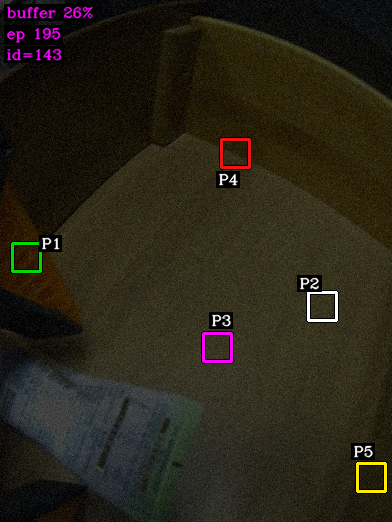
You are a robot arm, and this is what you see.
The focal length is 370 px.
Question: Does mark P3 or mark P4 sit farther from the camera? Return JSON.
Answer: {"value": "mark P4"}

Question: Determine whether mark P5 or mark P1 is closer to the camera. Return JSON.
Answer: {"value": "mark P1"}

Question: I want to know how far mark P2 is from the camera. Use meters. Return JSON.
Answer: {"value_m": 0.195}

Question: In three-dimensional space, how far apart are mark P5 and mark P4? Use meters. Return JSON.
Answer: {"value_m": 0.233}

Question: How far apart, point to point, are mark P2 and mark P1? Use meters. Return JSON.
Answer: {"value_m": 0.168}

